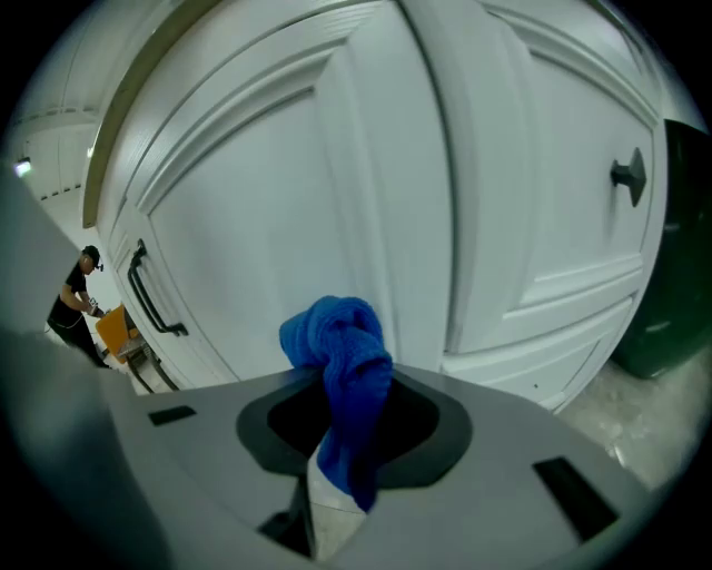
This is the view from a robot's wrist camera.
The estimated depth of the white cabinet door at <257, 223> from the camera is 0.08 metres.
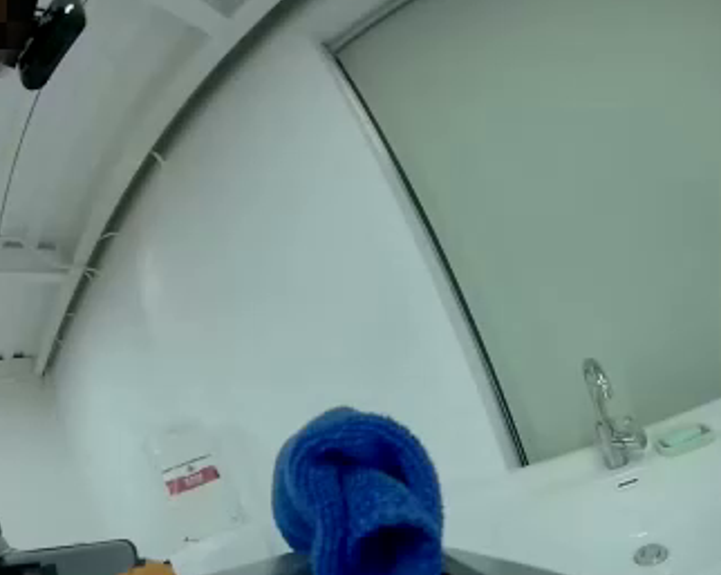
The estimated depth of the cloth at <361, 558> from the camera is 0.07 metres.
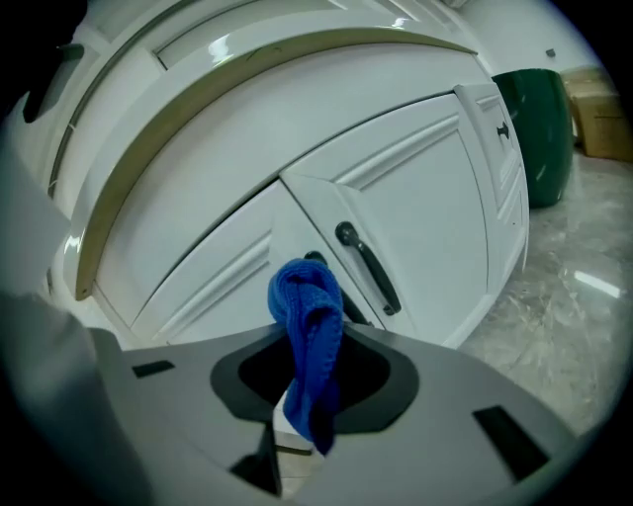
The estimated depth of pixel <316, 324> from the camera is 0.08 metres.
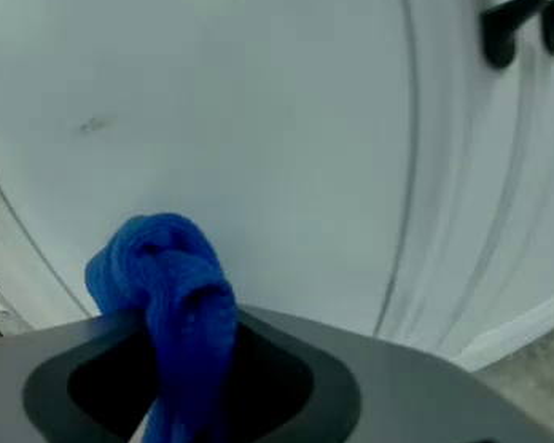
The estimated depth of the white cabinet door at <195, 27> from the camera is 0.05 metres.
